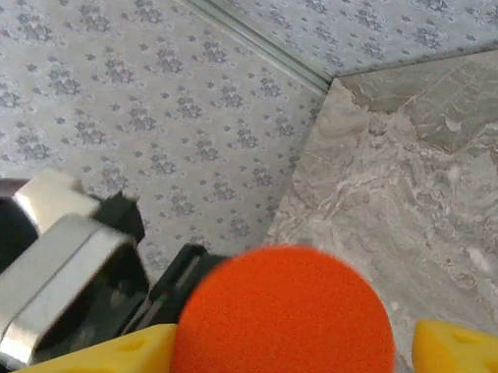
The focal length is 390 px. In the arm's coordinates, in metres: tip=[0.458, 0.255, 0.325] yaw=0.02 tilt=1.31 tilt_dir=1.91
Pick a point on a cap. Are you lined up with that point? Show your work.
Cap: pixel (285, 337)
Going straight down, the gripper lands at: (299, 340)
Offset right in the picture ≈ 0.003 m
Offset up in the picture ≈ -0.001 m
Picture right, in the arm's axes = (cos(yaw), sin(yaw)) = (cos(0.02), sin(0.02)) = (1.000, 0.020)
Picture up, in the arm's axes = (-sin(yaw), cos(yaw)) = (-0.020, 1.000)
Move = offset right * picture right + offset up * picture up = 0.003 * (1.000, 0.020) + (-0.001) * (-0.020, 1.000) = (0.003, -0.001) m
Goal = tip + move = (0.458, 0.255) + (0.003, -0.001) = (0.461, 0.254) m
Length of the move = sqrt(0.003^2 + (-0.001)^2) = 0.003 m
Lined up (within 0.02 m)? 0.003 < 0.02, so yes
